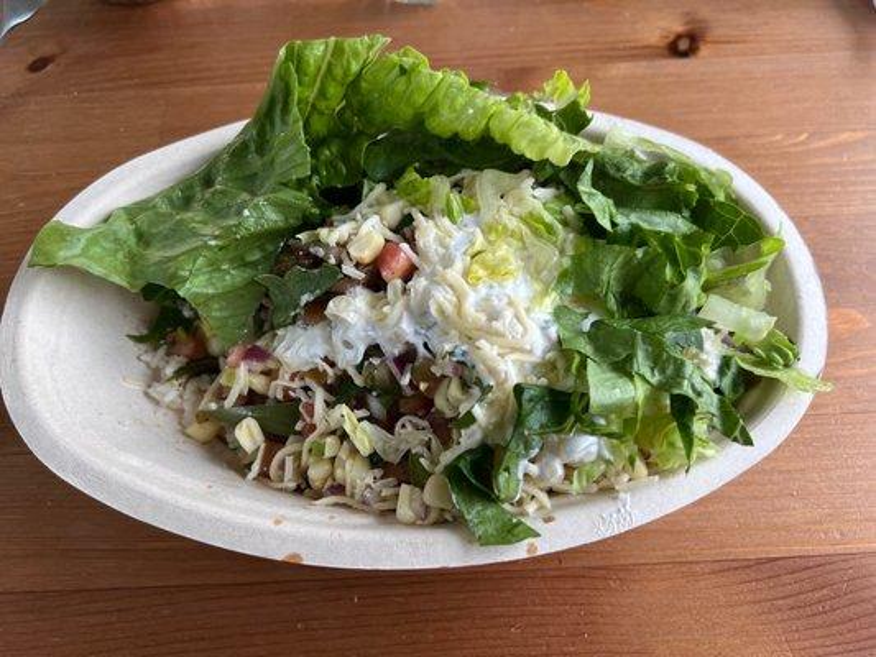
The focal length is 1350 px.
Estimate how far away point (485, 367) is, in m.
0.346
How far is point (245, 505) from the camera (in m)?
0.343
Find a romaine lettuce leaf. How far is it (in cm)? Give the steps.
Location: (293, 174)
Edges: (32, 263), (579, 96)
Apparent size = sqrt((579 - 32)^2 + (263 - 96)^2) = 572 px
Real size ≈ 16.0 cm
Distance = focal length * real size / apparent size = 1350 * 16.0 / 572 = 37.8 cm
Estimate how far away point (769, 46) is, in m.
0.496
